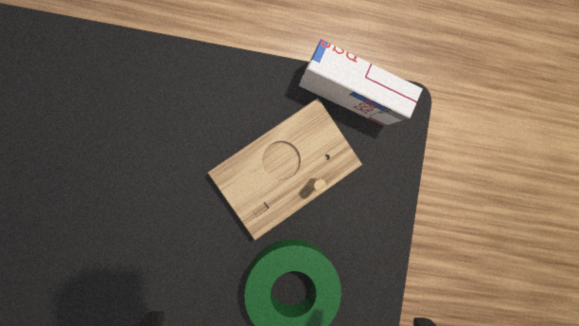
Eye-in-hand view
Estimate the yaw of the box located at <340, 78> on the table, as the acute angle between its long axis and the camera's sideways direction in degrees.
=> 24
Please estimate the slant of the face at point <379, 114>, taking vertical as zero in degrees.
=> 0
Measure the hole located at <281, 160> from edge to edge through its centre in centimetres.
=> 3
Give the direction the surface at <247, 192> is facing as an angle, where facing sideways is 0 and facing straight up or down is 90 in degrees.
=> 90
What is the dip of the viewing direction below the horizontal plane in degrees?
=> 84
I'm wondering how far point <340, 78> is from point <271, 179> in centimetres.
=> 8
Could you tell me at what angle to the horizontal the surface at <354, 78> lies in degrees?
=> 0
